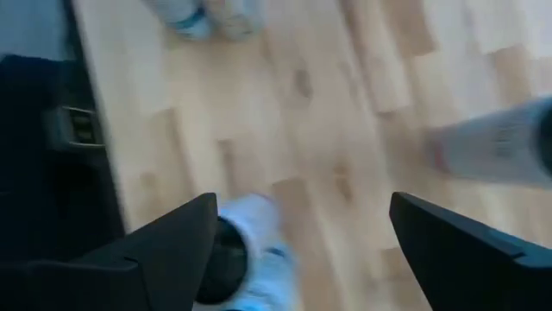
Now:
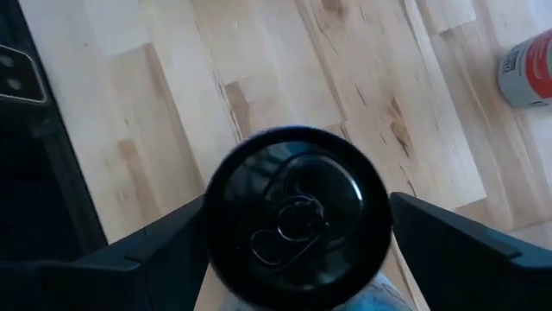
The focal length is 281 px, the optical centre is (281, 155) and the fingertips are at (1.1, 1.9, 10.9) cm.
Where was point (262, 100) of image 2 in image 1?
[244, 155]
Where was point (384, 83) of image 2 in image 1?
[335, 149]
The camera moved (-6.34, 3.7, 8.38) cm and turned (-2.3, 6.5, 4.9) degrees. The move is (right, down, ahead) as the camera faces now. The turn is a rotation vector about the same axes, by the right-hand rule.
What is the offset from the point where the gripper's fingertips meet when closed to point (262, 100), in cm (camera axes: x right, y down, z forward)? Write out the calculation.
Match in image 1: (244, 155)
Lens distortion: small
Corrected for the turn = (244, 155) rotated by (2.3, -6.5, -4.9) degrees = (211, 148)
Disparity in x = 211 − 262 = -51 px
Pixels from centre = 211 − 281 = -70 px
Depth = (focal length × move right − pixels from centre × move ahead) ÷ disparity = (281 × (-6.34) − (-70) × 8.38) ÷ (-51) = (-1781.54 − (-586.6)) ÷ (-51) = -1194.94 ÷ (-51) = 23.4 cm
Right of the camera = (x − centre x) × depth ÷ focal length = (262 − 281) × 23.4 ÷ 281 = -1.6 cm
Down from the camera = (y − centre y) × depth ÷ focal length = (100 − 155) × 23.4 ÷ 281 = -4.6 cm
Offset = (right, down, depth) − fingertips = (-1.6, -4.6, 23.4) − (1.1, 1.9, 10.9) = (-2.7, -6.5, 12.5) cm
Between the fingers? no
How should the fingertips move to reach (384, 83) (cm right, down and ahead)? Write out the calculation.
Match in image 1: (335, 149)
Lens distortion: small
Corrected for the turn = (335, 149) rotated by (2.3, -6.5, -4.9) degrees = (301, 135)
Disparity in x = 301 − 384 = -83 px
Pixels from centre = 301 − 281 = 20 px
Depth = (focal length × move right − pixels from centre × move ahead) ÷ disparity = (281 × (-6.34) − 20 × 8.38) ÷ (-83) = (-1781.54 − 167.6) ÷ (-83) = -1949.14 ÷ (-83) = 23.5 cm
Right of the camera = (x − centre x) × depth ÷ focal length = (384 − 281) × 23.5 ÷ 281 = 8.6 cm
Down from the camera = (y − centre y) × depth ÷ focal length = (83 − 155) × 23.5 ÷ 281 = -6.0 cm
Offset = (right, down, depth) − fingertips = (8.6, -6.0, 23.5) − (1.1, 1.9, 10.9) = (7.5, -7.9, 12.6) cm
Between the fingers? no
